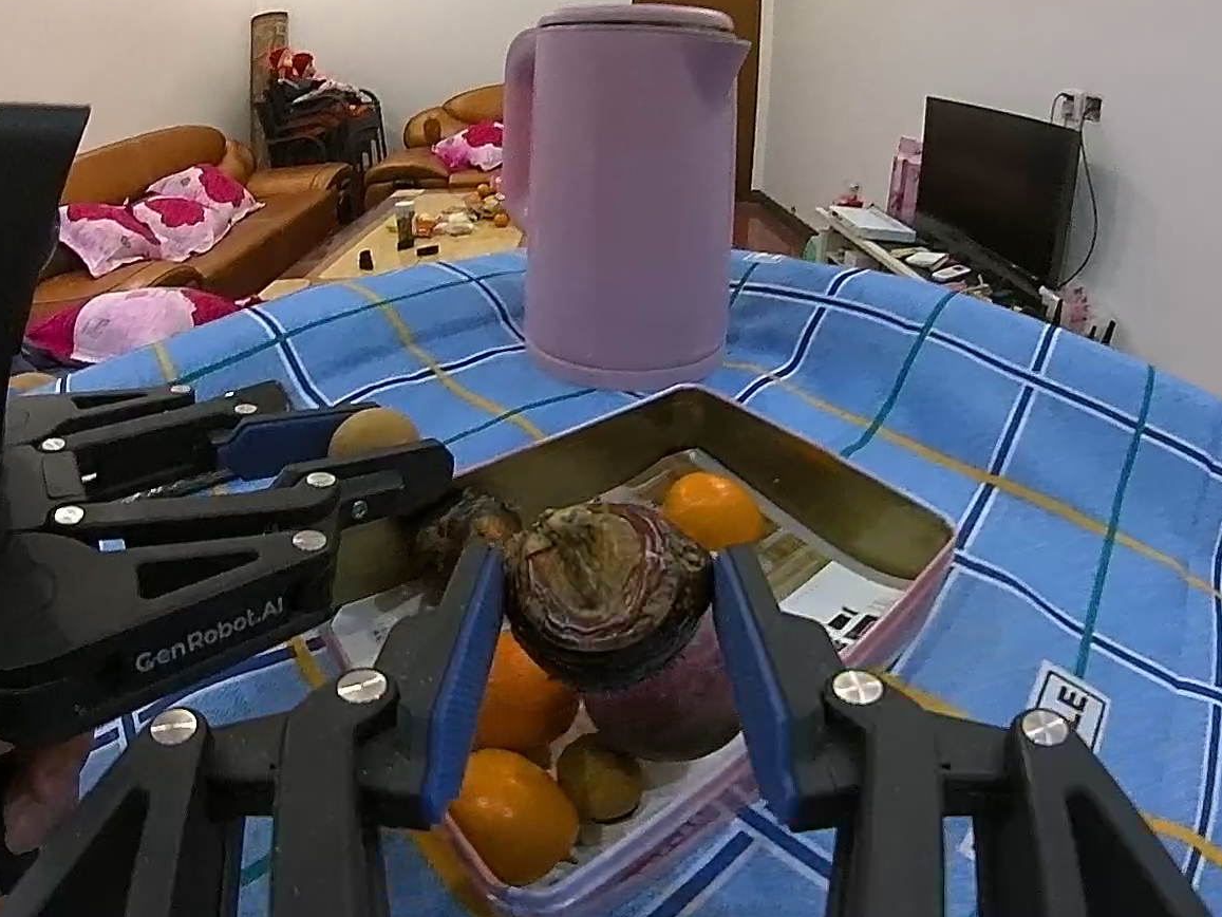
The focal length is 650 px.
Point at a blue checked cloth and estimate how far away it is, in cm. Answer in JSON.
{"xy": [1150, 543], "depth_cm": 24.7}
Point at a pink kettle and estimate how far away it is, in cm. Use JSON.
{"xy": [616, 99], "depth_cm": 32.7}
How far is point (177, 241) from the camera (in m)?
1.959
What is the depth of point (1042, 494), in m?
0.289
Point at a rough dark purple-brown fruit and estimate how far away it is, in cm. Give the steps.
Location: (609, 591)
Edge pixels: (528, 530), (677, 653)
Size in the image = sqrt((677 - 528)^2 + (653 - 530)^2) = 193 px
True size ≈ 3.7 cm
Distance = focal length * true size / size in the image = 650 * 3.7 / 193 = 12.5 cm
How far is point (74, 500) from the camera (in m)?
0.104
